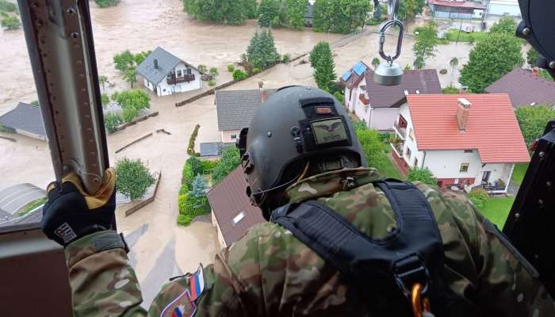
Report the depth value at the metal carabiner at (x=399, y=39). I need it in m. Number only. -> 1.79
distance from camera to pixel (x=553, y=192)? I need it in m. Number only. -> 1.44
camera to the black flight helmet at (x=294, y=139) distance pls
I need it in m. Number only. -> 1.40
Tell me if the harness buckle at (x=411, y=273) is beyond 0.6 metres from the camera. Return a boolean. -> true
